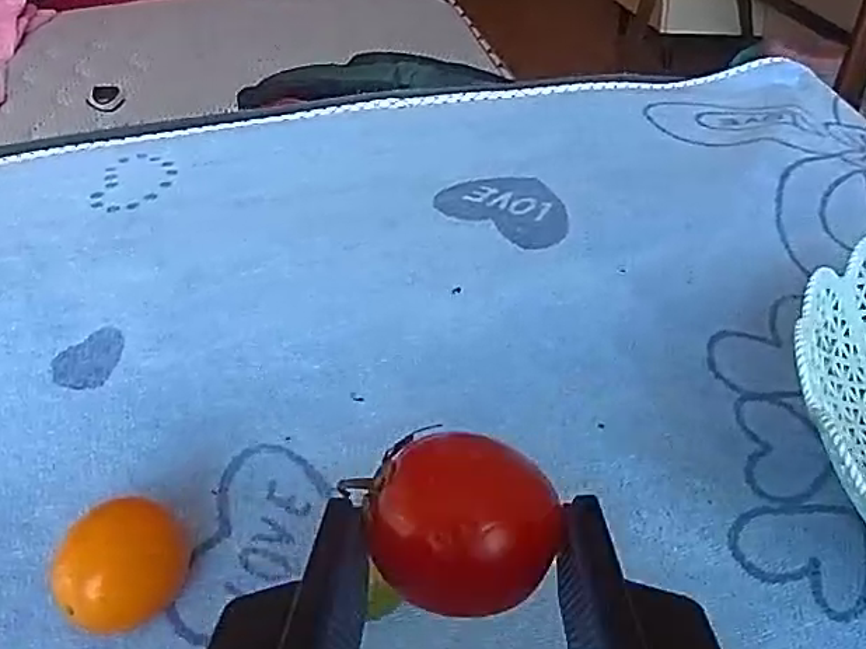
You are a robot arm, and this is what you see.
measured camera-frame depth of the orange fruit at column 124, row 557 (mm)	221
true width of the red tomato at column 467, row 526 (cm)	2.7
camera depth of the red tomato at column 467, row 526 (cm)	11.1
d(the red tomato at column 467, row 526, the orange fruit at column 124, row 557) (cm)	15.2
